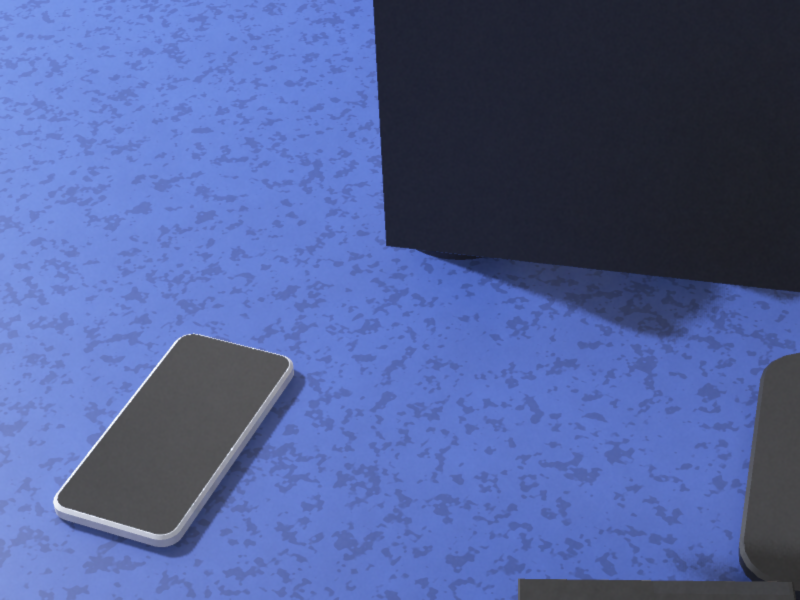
Input: Work out how far the spot at column 311, row 501 is from the camera's viewpoint.
Output: around 93 cm
Input: What's the z-distance of the spot at column 146, row 384 from the camera?
Output: around 99 cm
Input: Using depth, how far is the phone at pixel column 174, row 440 from the spot at column 764, row 297?
Output: around 34 cm
Input: Quick one: the phone at pixel column 174, row 440 or the spot at column 720, row 149, which is farther out from the camera?
Output: the phone at pixel column 174, row 440
Input: Verify: the spot at column 455, row 320 has smaller depth from the camera than the spot at column 670, row 263.
Output: nope
Input: So is the spot at column 764, row 297 further from the camera than 60 cm, would you say?
Output: yep
